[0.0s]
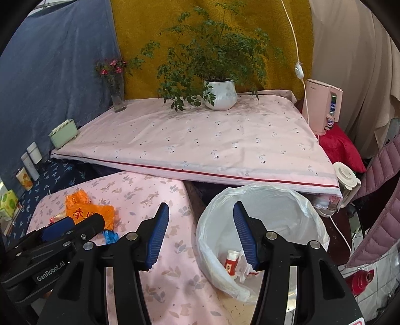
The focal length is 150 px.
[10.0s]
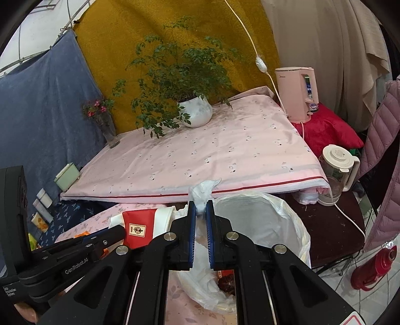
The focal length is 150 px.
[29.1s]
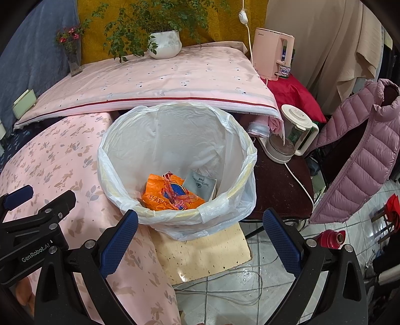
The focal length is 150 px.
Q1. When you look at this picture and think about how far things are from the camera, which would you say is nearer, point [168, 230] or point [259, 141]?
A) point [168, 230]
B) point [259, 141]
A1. A)

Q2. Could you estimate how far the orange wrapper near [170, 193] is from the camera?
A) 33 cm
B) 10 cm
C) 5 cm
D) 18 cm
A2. A)

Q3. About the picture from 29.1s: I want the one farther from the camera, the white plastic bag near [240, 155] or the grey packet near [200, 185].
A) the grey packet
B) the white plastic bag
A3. A)

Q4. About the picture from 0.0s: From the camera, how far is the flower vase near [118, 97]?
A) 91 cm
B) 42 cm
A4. A)

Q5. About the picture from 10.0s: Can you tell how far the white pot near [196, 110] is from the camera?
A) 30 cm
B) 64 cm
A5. B)

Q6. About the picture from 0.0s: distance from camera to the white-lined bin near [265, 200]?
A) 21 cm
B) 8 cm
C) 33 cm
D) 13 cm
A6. C)

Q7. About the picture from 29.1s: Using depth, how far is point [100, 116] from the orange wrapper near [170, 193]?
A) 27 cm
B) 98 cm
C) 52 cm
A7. A)

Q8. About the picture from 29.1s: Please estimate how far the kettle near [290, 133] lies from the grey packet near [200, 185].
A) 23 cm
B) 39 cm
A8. B)

